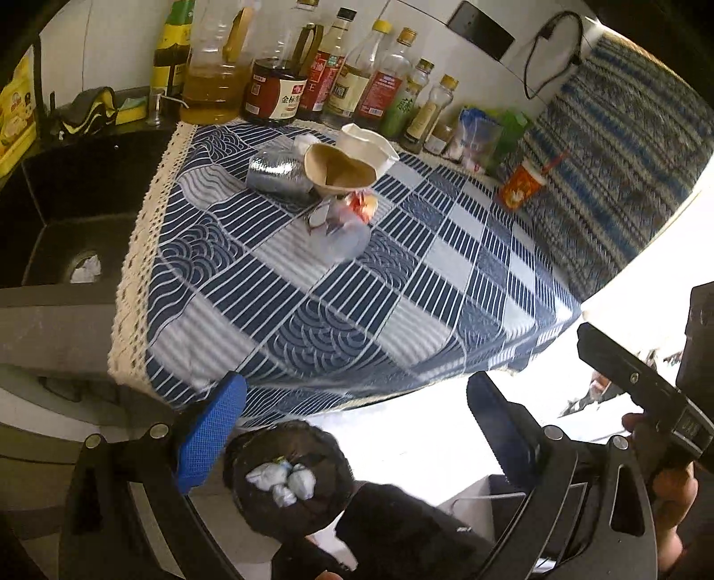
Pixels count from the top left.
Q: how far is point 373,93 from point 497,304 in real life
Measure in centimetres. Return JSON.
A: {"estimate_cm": 46}
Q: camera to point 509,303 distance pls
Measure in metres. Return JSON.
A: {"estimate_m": 0.40}
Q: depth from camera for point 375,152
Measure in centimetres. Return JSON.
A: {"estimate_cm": 32}
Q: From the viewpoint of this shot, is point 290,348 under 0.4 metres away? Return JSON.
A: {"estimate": true}
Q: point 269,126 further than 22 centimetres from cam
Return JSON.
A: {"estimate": true}
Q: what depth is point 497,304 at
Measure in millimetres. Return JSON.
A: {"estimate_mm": 383}
